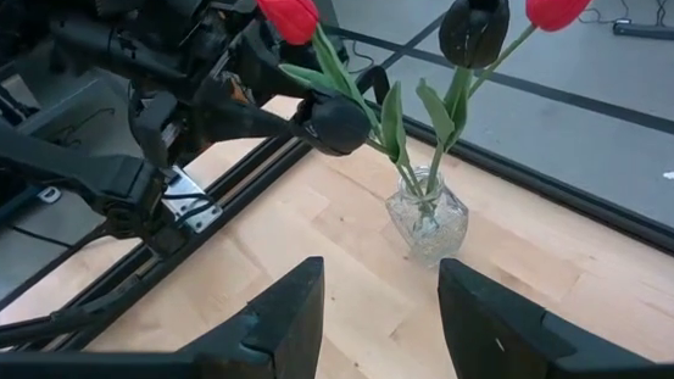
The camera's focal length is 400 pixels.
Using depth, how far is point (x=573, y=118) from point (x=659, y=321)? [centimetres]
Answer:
151.6 centimeters
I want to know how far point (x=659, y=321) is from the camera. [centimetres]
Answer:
35.8 centimeters
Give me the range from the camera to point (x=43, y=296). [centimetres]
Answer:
61.6 centimeters
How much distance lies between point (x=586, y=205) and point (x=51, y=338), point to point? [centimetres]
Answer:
70.2 centimeters
